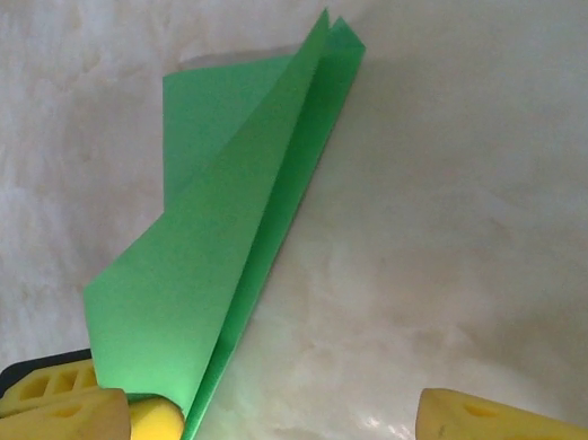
**Question:** Which sits further from the lens, pixel (371, 87) or pixel (10, 80)?
**Answer:** pixel (10, 80)

**Question:** Along the viewing direction, how far away is pixel (423, 170)?
**Answer:** about 11.3 cm

**Question:** Calculate the distance from pixel (498, 292) to pixel (145, 246).
**Answer:** about 8.9 cm

